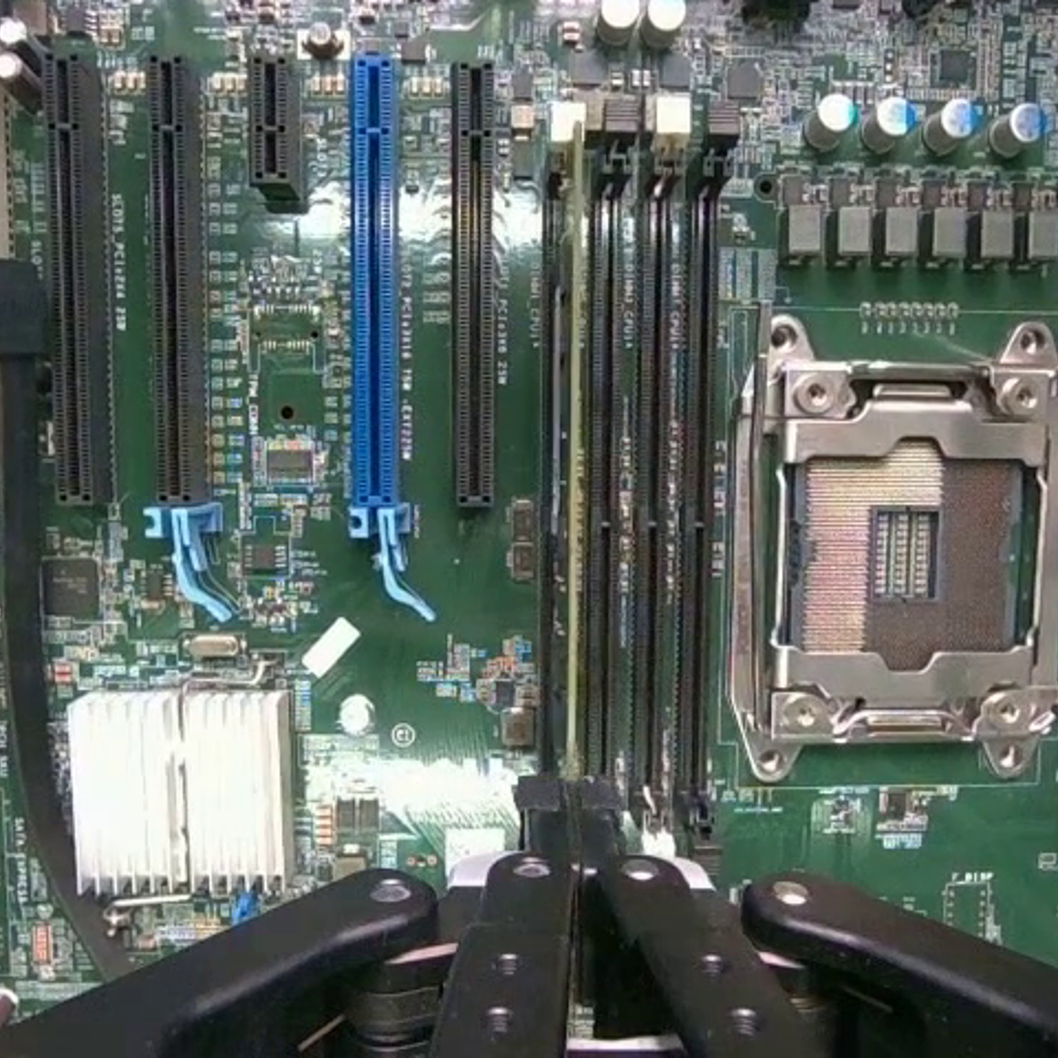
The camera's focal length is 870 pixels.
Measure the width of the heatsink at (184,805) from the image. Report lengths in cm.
approximately 4.4 cm
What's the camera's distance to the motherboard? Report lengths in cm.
approximately 18.8 cm
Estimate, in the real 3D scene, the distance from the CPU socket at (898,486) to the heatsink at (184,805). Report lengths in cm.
approximately 16.9 cm
